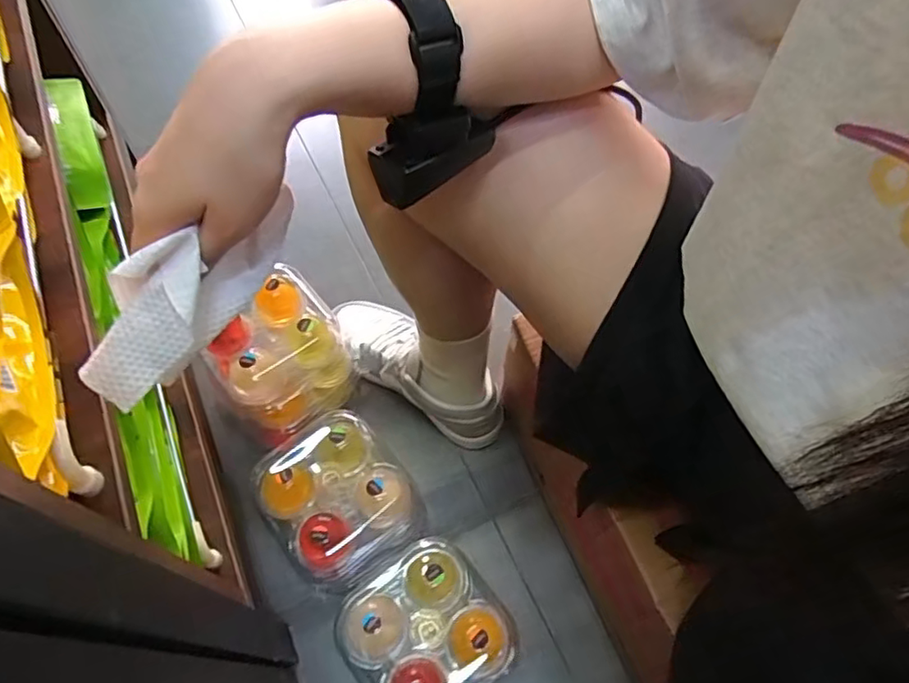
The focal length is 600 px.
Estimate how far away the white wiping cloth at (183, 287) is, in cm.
31.6
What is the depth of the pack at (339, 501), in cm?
62.9
